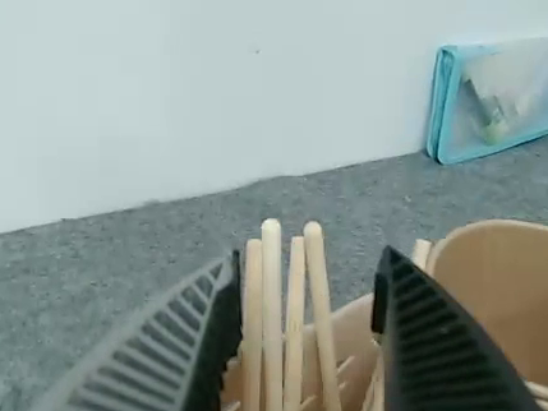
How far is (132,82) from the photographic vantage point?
16.57 inches

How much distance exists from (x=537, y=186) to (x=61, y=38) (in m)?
0.449

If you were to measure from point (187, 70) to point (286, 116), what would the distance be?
0.335ft

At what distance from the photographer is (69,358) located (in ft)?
1.152

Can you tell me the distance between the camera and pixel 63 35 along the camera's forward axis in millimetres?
381

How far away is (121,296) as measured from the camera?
1.291 ft

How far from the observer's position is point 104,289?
39.6cm

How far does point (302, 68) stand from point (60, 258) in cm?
23.7

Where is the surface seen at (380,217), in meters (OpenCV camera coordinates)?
(0.092, 0.010, 0.499)

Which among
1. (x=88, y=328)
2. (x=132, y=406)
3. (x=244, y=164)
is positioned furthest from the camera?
(x=244, y=164)

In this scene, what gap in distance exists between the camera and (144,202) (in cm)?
48.5

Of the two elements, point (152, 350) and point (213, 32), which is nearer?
point (152, 350)

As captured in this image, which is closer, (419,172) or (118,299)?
(118,299)

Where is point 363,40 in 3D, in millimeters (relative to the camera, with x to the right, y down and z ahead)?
(75, -140, 485)

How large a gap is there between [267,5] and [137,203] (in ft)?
0.622

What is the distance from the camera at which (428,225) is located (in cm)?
50.2

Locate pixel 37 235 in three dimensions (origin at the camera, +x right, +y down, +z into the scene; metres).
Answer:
(-0.169, 0.021, 0.422)

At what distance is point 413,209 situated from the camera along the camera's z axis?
0.514 m

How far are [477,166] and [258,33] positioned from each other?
0.273 meters

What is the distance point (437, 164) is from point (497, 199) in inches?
2.64

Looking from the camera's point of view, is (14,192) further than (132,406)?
Yes

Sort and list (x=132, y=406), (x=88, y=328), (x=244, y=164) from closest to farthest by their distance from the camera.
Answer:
(x=132, y=406), (x=88, y=328), (x=244, y=164)

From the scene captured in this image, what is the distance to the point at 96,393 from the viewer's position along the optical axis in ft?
0.293
